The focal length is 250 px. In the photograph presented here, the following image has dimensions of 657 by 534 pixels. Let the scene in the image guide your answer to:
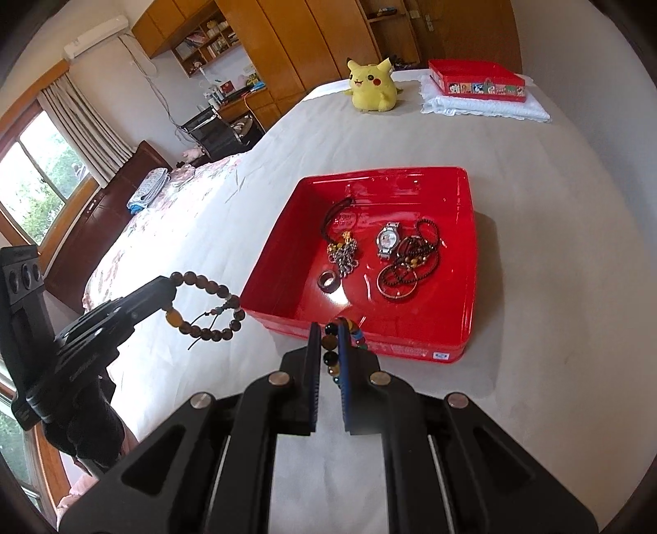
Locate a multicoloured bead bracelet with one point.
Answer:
(331,357)

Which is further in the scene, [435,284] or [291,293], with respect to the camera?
[291,293]

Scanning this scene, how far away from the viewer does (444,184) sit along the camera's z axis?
0.300 metres

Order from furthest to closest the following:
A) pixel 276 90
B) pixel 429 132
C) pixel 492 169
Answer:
1. pixel 276 90
2. pixel 429 132
3. pixel 492 169

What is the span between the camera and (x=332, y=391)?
250 mm

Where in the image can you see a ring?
(327, 281)

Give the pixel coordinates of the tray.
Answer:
(468, 247)

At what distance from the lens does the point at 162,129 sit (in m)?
2.042

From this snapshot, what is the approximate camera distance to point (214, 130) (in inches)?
78.00

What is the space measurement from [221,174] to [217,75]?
2046 millimetres

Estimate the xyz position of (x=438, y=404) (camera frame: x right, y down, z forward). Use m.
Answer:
(0.034, 0.042, 0.066)

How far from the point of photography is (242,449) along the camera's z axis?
45 mm

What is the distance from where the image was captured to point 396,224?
0.331 meters

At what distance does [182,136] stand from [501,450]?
10.720 ft

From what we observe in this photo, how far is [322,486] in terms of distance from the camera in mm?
189

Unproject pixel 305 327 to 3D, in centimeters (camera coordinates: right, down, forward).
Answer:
(-2.3, 5.7, 24.2)

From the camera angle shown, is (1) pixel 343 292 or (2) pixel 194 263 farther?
(2) pixel 194 263

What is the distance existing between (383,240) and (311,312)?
132 millimetres

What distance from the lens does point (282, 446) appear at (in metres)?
0.229

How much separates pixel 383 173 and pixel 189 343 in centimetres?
40.5

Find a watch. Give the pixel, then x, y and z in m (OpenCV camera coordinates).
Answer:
[388, 238], at (0.077, -0.040, 0.319)
